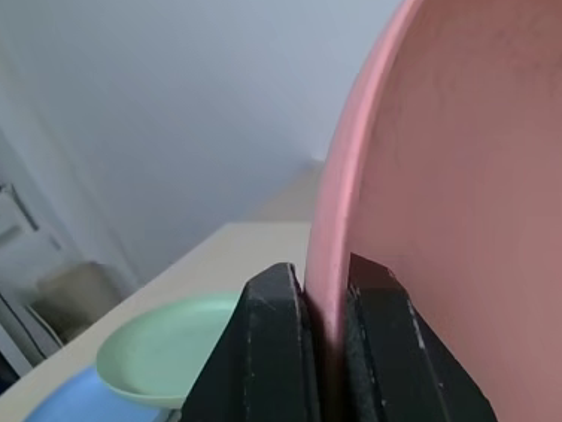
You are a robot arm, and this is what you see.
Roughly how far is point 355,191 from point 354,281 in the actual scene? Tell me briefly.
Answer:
Straight line: 12mm.
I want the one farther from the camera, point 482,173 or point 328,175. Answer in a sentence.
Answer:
Point 482,173 is further.
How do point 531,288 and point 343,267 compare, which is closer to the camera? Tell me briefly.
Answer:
Going with point 343,267.
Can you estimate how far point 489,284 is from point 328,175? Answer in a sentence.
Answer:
The distance is about 69mm.
